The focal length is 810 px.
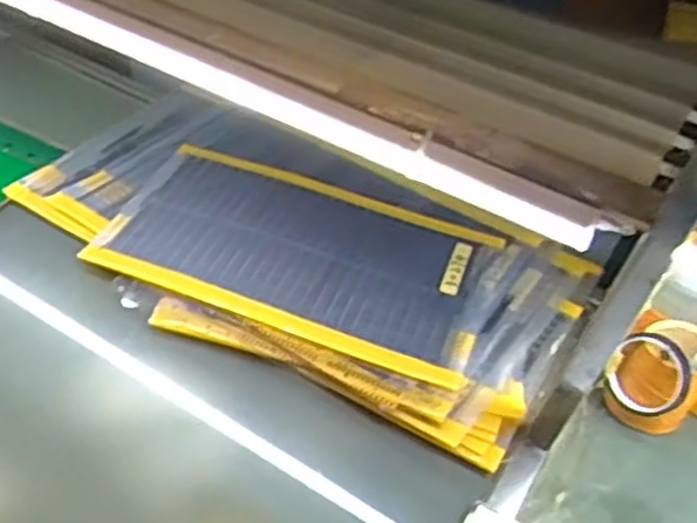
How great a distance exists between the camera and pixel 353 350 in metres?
0.967

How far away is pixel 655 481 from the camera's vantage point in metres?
1.172

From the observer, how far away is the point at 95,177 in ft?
3.725

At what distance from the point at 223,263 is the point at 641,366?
492 mm

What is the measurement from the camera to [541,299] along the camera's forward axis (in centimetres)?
112.5

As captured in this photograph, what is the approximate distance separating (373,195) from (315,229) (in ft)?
0.466

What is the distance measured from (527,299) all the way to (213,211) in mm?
427

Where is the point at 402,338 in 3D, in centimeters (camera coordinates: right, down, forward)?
(5.7, 9.6, 101.1)

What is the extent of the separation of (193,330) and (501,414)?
368mm

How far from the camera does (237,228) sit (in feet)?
3.569

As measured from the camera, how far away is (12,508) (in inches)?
29.38

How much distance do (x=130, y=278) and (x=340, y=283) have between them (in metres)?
0.263

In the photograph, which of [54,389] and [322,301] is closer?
[54,389]

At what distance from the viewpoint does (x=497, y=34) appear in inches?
44.38

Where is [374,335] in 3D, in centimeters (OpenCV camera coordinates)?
(2.4, 9.3, 101.2)

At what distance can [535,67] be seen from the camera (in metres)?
1.103

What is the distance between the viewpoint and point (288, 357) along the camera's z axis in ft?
3.104

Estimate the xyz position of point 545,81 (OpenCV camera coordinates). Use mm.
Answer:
(227, -216, 1108)

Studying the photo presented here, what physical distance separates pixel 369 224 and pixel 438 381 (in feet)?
0.903
